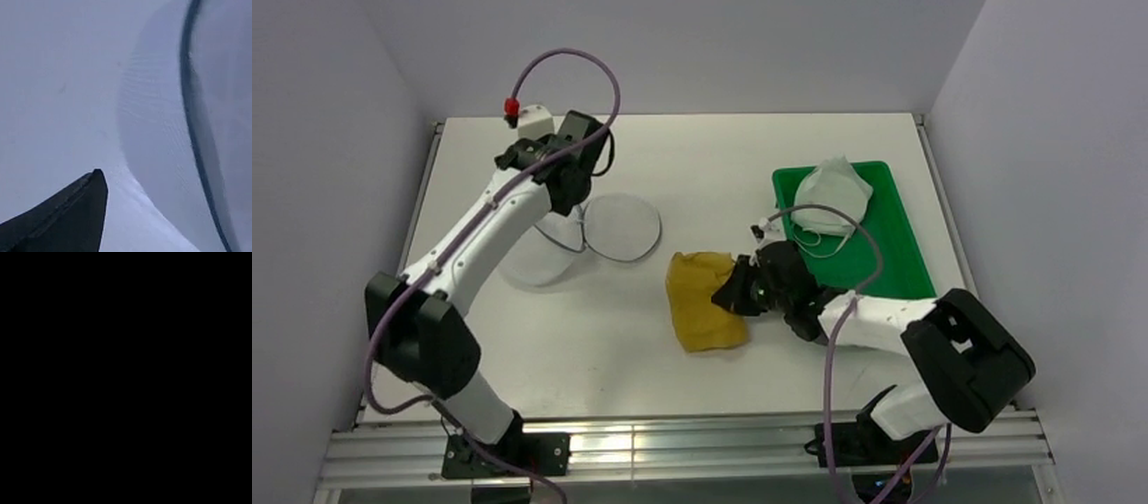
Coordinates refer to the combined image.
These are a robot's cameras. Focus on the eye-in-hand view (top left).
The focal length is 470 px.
What is the distance between pixel [233, 229] and pixel [69, 109], measured point to point in centimeters?
16.1

depth of pixel [248, 92]
Measure in centimeters.
32.4

How far from the camera would you say pixel [138, 86] is in centimeters?
36.1

Which is nearer to the camera, would you say: pixel [69, 109] or pixel [226, 125]?
pixel [226, 125]

I'm wondering how far pixel [155, 93] is from pixel [138, 86]. Measure in centimeters.
1.5

From the camera, how far is pixel [140, 115] in centimeters?
35.9

Is the gap between the camera and pixel [233, 229] smaller than 58 cm? Answer yes or no.
yes

For this image, determine the depth of pixel [155, 93]. Measure in centimeters.
35.5

